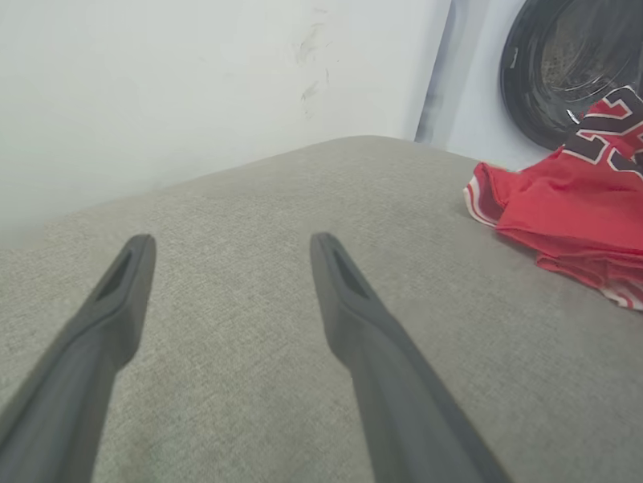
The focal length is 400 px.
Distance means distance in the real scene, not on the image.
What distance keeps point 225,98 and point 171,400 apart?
545 mm

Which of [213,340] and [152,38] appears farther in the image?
[152,38]

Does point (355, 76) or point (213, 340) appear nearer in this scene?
point (213, 340)

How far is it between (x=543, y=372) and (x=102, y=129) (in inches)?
20.46

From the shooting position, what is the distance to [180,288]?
9.28 inches

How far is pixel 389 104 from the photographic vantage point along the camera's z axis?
1.024 meters

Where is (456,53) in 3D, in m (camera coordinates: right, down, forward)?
(0.347, -0.491, 1.062)

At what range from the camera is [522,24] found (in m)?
0.944

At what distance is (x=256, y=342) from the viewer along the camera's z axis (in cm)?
21.0

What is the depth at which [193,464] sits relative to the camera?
0.152 m

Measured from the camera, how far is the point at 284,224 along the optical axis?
0.323 m

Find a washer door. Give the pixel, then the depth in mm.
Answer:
[588,44], 948 mm

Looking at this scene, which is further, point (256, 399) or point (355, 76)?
point (355, 76)

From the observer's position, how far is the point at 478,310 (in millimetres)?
267

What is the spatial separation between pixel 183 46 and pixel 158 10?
0.191 feet

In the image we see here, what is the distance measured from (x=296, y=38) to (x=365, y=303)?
27.72 inches

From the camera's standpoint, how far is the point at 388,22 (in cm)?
86.7

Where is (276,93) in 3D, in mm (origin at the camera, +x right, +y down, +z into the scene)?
(-80, -270, 698)
